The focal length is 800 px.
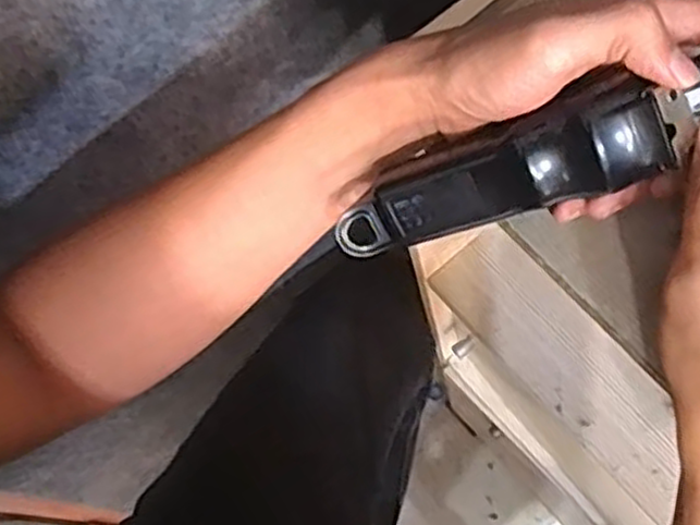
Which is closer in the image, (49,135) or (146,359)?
(146,359)

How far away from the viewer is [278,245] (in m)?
0.398

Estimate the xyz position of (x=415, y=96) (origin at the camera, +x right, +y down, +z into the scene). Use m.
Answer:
(0.030, -0.072, 0.344)

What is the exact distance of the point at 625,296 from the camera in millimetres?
346

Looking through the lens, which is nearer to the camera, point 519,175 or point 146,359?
point 519,175

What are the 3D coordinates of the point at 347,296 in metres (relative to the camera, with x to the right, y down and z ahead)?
(0.001, 0.034, 0.783)

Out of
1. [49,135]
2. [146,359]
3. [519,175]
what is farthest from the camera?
[49,135]

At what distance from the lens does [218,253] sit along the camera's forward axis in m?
0.395

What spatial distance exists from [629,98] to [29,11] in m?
0.301

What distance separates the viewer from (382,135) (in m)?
0.367

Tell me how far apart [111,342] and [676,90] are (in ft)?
0.959

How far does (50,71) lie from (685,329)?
36.1 cm

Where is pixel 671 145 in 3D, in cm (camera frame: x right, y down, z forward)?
(12.9, -4.7, 30.4)

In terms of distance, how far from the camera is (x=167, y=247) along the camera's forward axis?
0.396m

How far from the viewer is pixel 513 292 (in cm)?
63.7

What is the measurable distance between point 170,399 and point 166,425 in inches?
2.13

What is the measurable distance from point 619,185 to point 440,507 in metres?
0.951

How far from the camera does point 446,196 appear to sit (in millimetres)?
354

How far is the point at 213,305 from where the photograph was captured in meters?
0.411

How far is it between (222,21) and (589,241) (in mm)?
279

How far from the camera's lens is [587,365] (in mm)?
604

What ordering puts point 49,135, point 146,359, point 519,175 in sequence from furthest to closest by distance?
1. point 49,135
2. point 146,359
3. point 519,175
